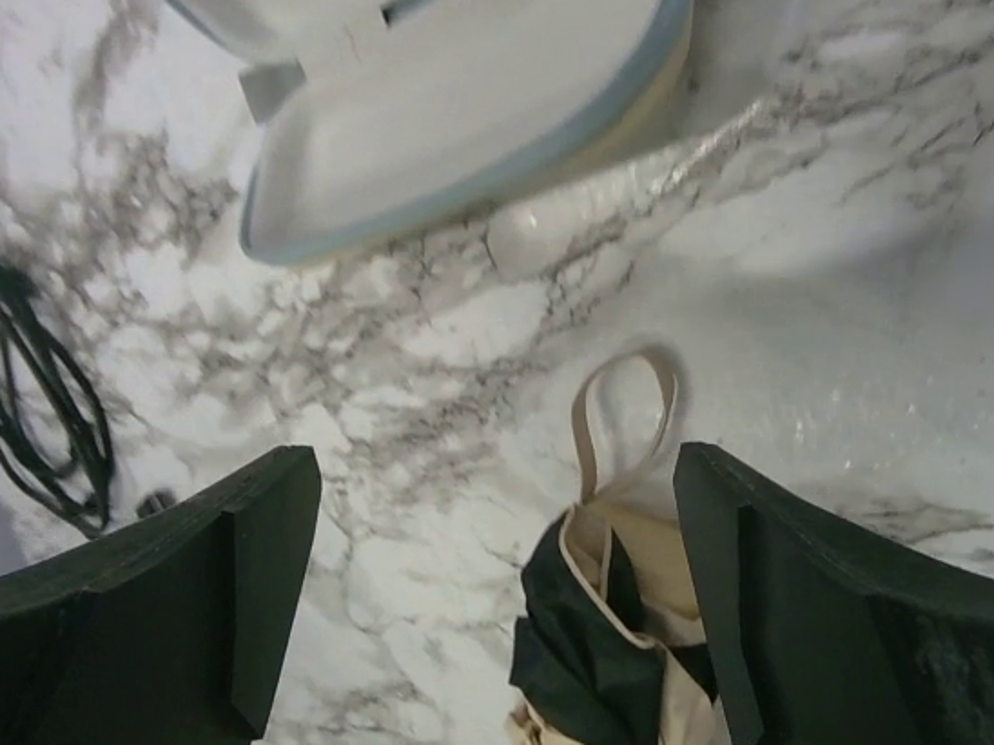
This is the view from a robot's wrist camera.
Operator: Along the line the hand is pointing, how far ahead of the fingertips does the pale oval case at (448, 93) lie? (Unit: mm) Answer in a sentence.
Robot: The forward offset of the pale oval case at (448, 93) from the gripper's fingertips along the gripper's axis is 144 mm.
Operator: Identify whether the pale oval case at (448, 93) is left or right of the gripper in the image. Answer in a sentence.
Robot: Relative to my fingers, the pale oval case at (448, 93) is on my left.
Operator: distance left right from fingers to the umbrella at (621, 655)? (Unit: mm) Answer in a sentence.
Robot: For the fingers to line up with the umbrella at (621, 655), the hand should shift 34 mm right.
Operator: Camera distance of the umbrella at (621, 655)? (Unit: mm) Answer in a sentence.
Robot: The camera depth at the umbrella at (621, 655) is 210 mm.
